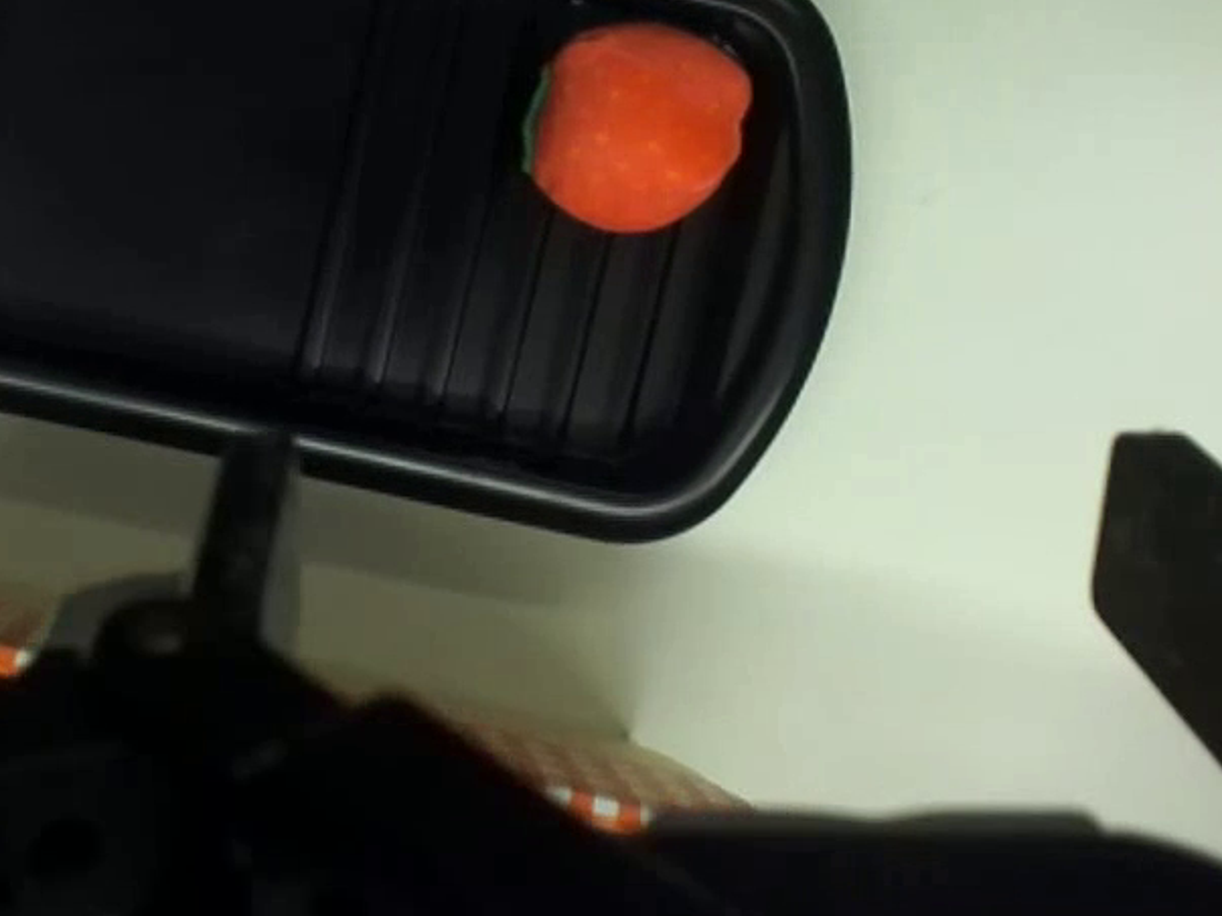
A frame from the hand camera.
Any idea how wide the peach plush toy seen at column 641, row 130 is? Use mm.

51 millimeters

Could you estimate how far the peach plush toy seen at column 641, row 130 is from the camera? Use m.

0.352 meters

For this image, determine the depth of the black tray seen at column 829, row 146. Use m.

0.380 meters

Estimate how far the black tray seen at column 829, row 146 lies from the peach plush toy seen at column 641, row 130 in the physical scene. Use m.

0.060 meters

